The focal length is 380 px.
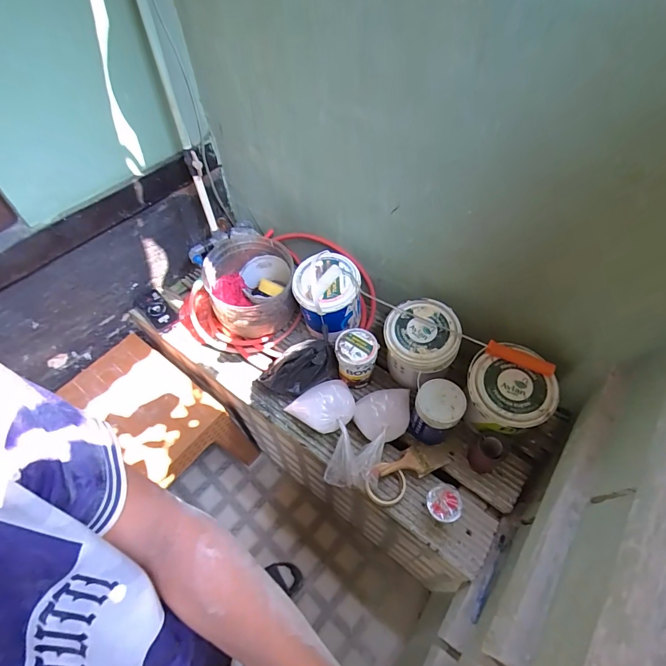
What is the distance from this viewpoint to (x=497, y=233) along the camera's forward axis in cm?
82.8

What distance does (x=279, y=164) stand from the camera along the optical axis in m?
1.068

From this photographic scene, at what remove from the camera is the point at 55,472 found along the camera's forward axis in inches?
9.79

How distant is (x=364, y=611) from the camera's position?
121.4 cm

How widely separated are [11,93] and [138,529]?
1.099 meters

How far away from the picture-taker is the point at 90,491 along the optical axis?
276 mm

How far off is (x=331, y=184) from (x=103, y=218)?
0.602 meters

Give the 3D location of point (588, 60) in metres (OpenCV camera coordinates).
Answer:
(0.360, -0.385, 0.531)

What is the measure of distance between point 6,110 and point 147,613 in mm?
1158

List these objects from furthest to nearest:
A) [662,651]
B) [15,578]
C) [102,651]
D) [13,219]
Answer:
[13,219]
[662,651]
[102,651]
[15,578]

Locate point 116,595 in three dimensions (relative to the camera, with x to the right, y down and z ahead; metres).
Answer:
(-0.166, 0.201, 0.289)

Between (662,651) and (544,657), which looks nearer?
(662,651)

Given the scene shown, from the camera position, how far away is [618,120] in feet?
1.858

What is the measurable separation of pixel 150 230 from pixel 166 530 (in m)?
0.999

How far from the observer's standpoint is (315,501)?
1392mm

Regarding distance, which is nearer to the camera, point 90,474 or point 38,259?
point 90,474

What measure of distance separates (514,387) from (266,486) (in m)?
1.005

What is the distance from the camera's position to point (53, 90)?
34.43 inches

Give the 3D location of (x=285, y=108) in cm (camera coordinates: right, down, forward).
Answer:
(-10.8, -51.2, 86.0)

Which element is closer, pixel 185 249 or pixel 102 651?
pixel 102 651

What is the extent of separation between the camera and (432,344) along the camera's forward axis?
888 mm

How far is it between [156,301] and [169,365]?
0.668 feet

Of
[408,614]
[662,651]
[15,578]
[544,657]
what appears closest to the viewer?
[15,578]
